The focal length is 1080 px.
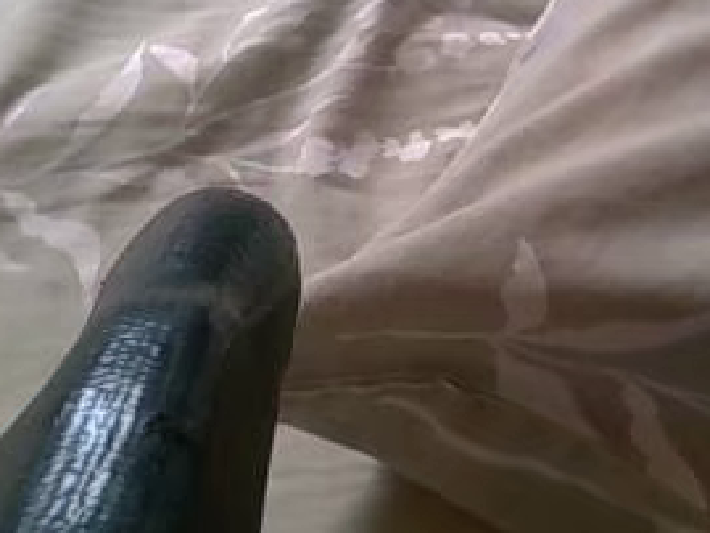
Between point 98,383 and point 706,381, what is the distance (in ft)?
0.585

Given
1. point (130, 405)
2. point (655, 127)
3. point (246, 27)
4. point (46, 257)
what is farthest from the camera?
point (246, 27)

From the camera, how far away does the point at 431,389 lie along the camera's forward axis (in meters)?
0.257

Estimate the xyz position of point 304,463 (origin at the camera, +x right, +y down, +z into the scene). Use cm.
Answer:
(-1.4, 5.4, 30.4)

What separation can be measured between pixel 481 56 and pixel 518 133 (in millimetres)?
153

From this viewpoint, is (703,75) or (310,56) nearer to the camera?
(703,75)

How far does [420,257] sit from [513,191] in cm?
2.5

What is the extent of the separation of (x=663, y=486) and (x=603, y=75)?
0.321ft

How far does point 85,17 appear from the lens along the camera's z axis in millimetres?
395

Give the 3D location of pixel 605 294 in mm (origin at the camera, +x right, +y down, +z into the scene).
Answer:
(53, 6, 224)

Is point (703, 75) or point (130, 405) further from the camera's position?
point (703, 75)

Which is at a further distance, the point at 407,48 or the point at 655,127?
the point at 407,48

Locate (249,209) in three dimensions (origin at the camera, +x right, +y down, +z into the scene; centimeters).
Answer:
(-1.0, -0.5, 9.9)

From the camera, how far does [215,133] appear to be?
364 mm

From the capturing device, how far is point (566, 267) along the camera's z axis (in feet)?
0.737

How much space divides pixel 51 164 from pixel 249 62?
76 mm

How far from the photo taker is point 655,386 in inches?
9.07

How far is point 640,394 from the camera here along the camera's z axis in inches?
9.23

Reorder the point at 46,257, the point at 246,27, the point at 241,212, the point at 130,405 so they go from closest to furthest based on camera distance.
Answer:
the point at 130,405 < the point at 241,212 < the point at 46,257 < the point at 246,27

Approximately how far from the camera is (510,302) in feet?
0.768

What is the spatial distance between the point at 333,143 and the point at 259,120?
0.089ft

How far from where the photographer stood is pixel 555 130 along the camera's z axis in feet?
0.763

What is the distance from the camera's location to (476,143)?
9.75 inches
